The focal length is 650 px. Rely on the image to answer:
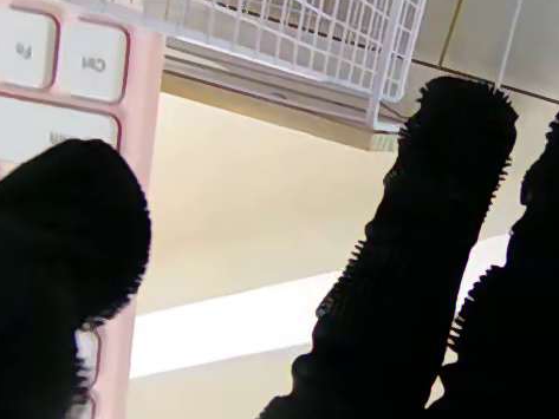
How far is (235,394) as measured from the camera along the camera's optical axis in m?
0.567

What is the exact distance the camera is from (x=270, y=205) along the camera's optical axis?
567 mm

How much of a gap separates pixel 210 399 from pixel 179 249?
134 mm

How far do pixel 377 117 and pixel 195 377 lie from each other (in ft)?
1.285

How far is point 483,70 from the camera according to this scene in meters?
0.484

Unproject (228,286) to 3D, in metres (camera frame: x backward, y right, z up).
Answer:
(-0.580, -0.040, -0.067)

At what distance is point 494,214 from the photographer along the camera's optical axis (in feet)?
1.538

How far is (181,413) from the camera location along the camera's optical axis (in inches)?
23.29

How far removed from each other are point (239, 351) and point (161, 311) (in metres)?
0.086

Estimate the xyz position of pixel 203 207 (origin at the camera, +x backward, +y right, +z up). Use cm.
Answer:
(-59.9, -6.1, 0.1)

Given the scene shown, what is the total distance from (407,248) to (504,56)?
1.403ft

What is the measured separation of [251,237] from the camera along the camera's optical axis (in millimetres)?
573

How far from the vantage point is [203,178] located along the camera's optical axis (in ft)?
1.975

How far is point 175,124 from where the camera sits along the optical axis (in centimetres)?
62.1

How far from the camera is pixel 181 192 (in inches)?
24.10

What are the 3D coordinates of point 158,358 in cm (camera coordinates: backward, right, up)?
(-60.7, -10.2, -13.3)
